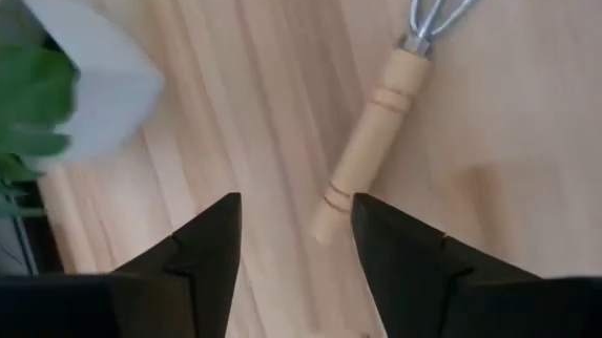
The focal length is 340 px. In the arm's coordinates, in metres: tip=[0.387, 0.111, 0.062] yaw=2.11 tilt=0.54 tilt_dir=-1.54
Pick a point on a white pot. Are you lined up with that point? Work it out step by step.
White pot: pixel (102, 76)
Going straight down, the gripper lands at: (347, 183)
Error right in the image ≈ -0.101 m
Error up in the image ≈ 0.050 m
Image right, in the arm's axes = (cos(yaw), sin(yaw)) = (cos(2.11), sin(2.11)) = (-0.513, 0.858)
Image up, in the arm's axes = (-sin(yaw), cos(yaw)) = (-0.858, -0.513)
Move = error right × image right + error up × image up = -0.101 × (-0.513, 0.858) + 0.050 × (-0.858, -0.513) = (0.009, -0.112) m
Target = tip + move = (0.387, 0.111) + (0.009, -0.112) = (0.396, -0.001) m
Distance to move = √(0.009² + (-0.112)²) = 0.112 m
Lined up (within 0.02 m)? 0.112 ≥ 0.02, so no
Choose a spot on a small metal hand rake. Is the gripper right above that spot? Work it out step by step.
Small metal hand rake: pixel (376, 127)
Going straight down, the gripper lands at: (347, 183)
Error right in the image ≈ 0.013 m
Error up in the image ≈ 0.026 m
Image right, in the arm's axes = (cos(yaw), sin(yaw)) = (cos(2.11), sin(2.11)) = (-0.513, 0.858)
Image up, in the arm's axes = (-sin(yaw), cos(yaw)) = (-0.858, -0.513)
Move = error right × image right + error up × image up = 0.013 × (-0.513, 0.858) + 0.026 × (-0.858, -0.513) = (-0.029, -0.002) m
Target = tip + move = (0.387, 0.111) + (-0.029, -0.002) = (0.358, 0.109) m
Distance to move = √((-0.029)² + (-0.002)²) = 0.029 m
Lined up (within 0.02 m)? 0.029 ≥ 0.02, so no
